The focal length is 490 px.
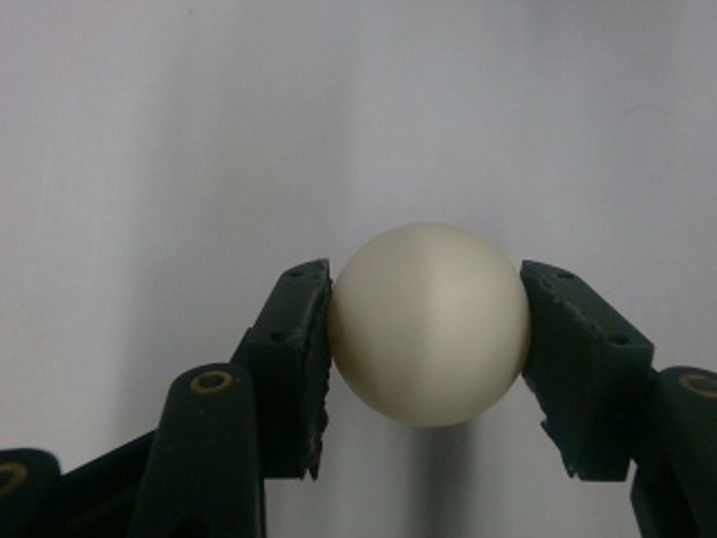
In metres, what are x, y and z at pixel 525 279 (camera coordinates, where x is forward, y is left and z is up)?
(0.091, -0.032, -0.002)

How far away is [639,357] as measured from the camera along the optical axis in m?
0.064

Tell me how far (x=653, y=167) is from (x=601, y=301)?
8.7cm

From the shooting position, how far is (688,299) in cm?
13.4

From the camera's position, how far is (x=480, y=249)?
84mm

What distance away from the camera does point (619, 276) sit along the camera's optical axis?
0.139 meters

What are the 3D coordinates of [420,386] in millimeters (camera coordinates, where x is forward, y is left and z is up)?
(75, -10, -18)

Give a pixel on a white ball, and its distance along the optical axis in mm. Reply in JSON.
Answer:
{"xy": [431, 323], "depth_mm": 74}

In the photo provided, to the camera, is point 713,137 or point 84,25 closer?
point 713,137

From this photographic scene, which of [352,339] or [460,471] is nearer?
[352,339]

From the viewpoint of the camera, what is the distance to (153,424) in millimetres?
156

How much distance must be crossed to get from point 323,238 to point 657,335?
4.05 inches

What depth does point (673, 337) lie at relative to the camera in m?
0.133

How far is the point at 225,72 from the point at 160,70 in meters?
0.025

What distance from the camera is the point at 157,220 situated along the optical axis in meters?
0.167

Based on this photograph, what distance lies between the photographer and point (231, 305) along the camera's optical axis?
0.158 meters

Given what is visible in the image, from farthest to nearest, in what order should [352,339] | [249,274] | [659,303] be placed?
[249,274] → [659,303] → [352,339]

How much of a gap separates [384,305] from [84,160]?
0.148 meters
